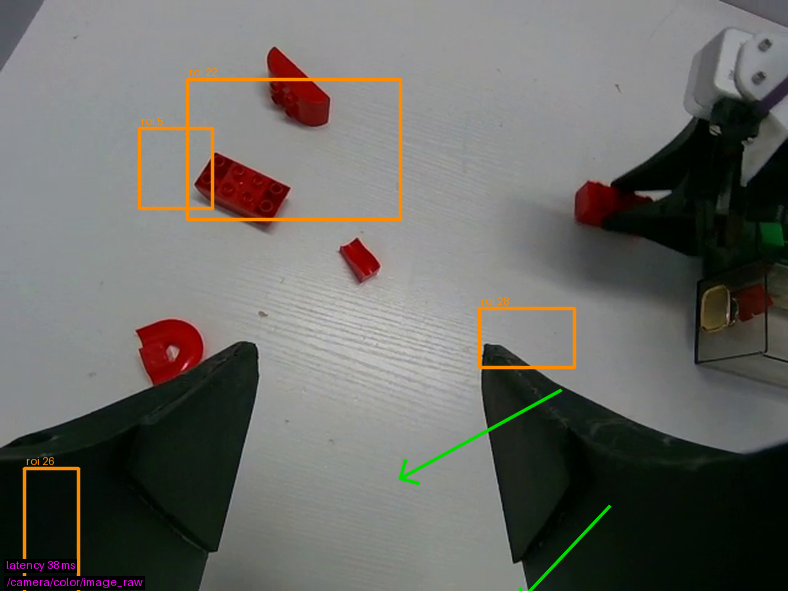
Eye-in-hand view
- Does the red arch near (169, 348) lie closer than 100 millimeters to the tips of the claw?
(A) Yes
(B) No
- (B) No
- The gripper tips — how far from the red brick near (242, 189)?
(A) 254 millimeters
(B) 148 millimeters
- (A) 254 millimeters
